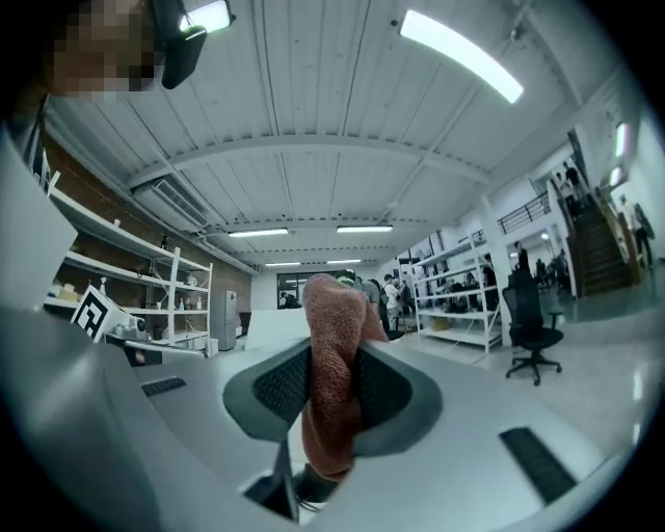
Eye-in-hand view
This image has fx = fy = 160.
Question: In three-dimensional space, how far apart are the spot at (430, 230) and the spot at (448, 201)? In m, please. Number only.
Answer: 1.08

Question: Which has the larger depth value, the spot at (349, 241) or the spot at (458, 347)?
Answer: spot at (349, 241)

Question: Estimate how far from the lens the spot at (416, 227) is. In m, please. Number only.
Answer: 3.65

